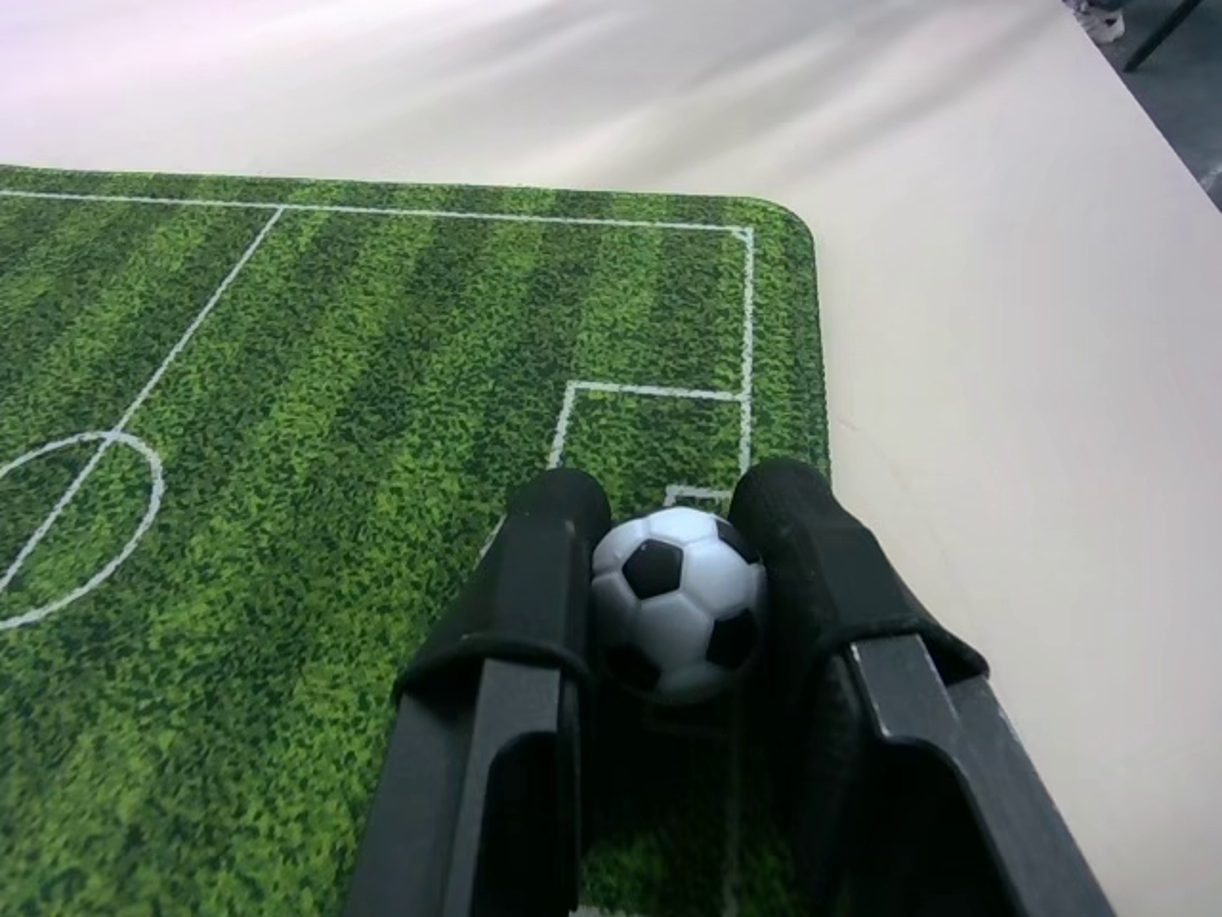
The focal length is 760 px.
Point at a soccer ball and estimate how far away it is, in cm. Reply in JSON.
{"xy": [680, 587], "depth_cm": 7.7}
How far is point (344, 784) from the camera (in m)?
0.082
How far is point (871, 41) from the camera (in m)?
0.210
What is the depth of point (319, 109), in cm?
21.2
